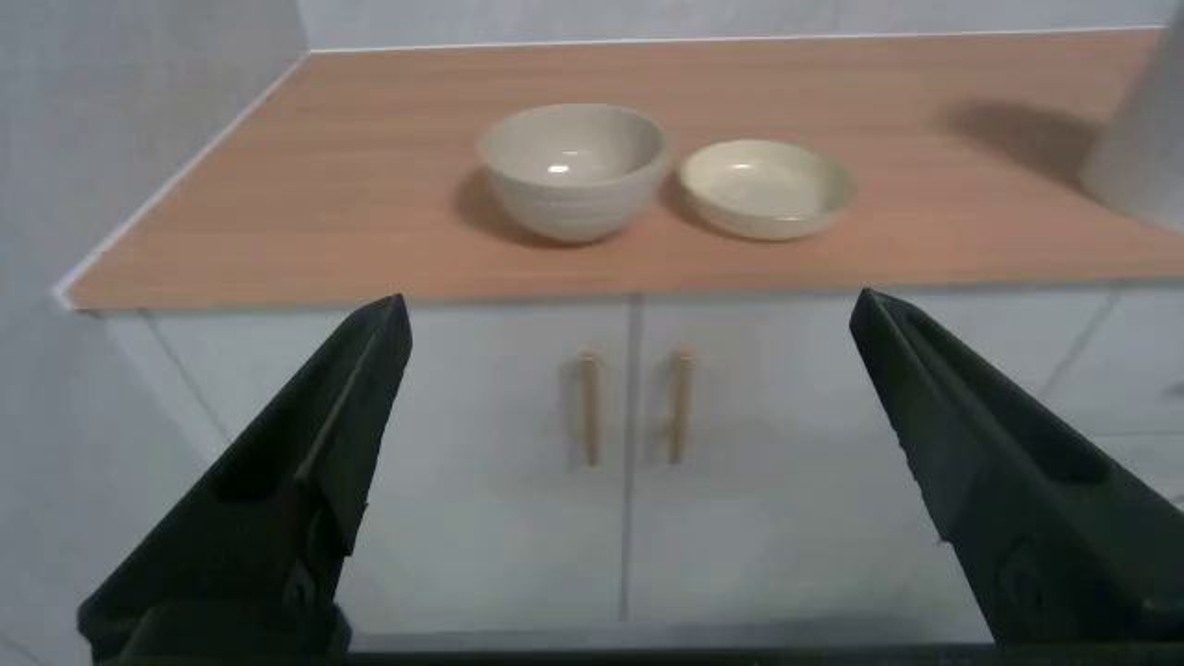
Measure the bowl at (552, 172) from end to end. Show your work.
Actual size ≈ 12.2 cm
Edges: (487, 172), (665, 172)
Apparent size = 665 − 487 = 178 px
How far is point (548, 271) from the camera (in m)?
0.447
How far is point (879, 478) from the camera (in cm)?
61.3
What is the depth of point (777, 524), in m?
0.685
